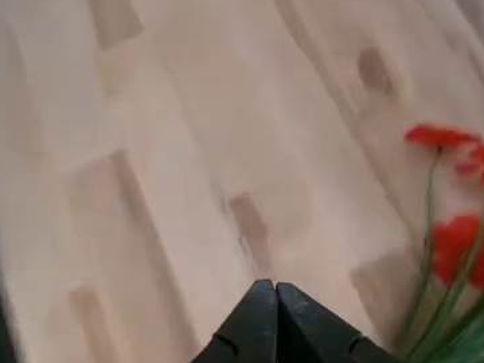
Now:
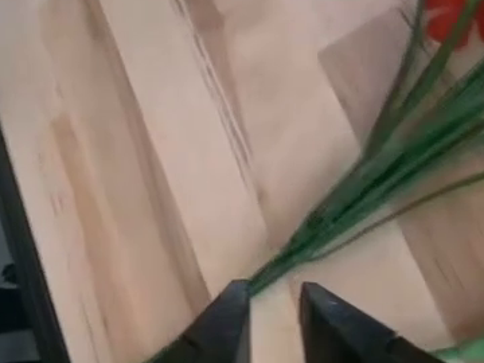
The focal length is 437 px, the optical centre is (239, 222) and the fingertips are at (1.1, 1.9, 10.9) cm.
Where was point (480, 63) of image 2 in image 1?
[474, 306]
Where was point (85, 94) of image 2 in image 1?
[116, 270]
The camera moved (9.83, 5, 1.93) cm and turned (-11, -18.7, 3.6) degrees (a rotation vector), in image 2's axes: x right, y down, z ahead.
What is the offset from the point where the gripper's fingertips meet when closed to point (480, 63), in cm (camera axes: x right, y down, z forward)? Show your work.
In image 1: (474, 306)
Lens distortion: small
Without the rotation = (474, 306) rotated by (11, 18.7, -3.6) degrees = (704, 208)
Disparity in x = 704 - 480 = 224 px
Pixels from centre = 704 - 239 = 465 px
Depth = (focal length * move right - pixels from centre * move ahead) / disparity = (437 * 9.83 - 465 * 1.93) / 224 = (4295.71 - 897.45) / 224 = 3398.26 / 224 = 15.2 cm
Right of the camera = (x - centre x) * depth / focal length = (480 - 239) * 15.2 / 437 = 8.4 cm
Down from the camera = (y - centre y) * depth / focal length = (63 - 222) * 15.2 / 437 = -5.5 cm
From the fingertips = (right, down, depth) - fingertips = (8.4, -5.5, 15.2) - (1.1, 1.9, 10.9) = (7.3, -7.4, 4.3) cm
Would closing now pinch that exact spot? no
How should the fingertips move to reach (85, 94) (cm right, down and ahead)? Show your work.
In image 1: (116, 270)
Lens distortion: small
Without the rotation = (116, 270) rotated by (11, 18.7, -3.6) degrees = (263, 188)
Disparity in x = 263 - 85 = 178 px
Pixels from centre = 263 - 239 = 24 px
Depth = (focal length * move right - pixels from centre * move ahead) / disparity = (437 * 9.83 - 24 * 1.93) / 178 = (4295.71 - 46.32) / 178 = 4249.39 / 178 = 23.9 cm
Right of the camera = (x - centre x) * depth / focal length = (85 - 239) * 23.9 / 437 = -8.4 cm
Down from the camera = (y - centre y) * depth / focal length = (94 - 222) * 23.9 / 437 = -7.0 cm
From the fingertips = (right, down, depth) - fingertips = (-8.4, -7.0, 23.9) - (1.1, 1.9, 10.9) = (-9.5, -8.9, 13.0) cm
Would closing now pinch that exact spot? no
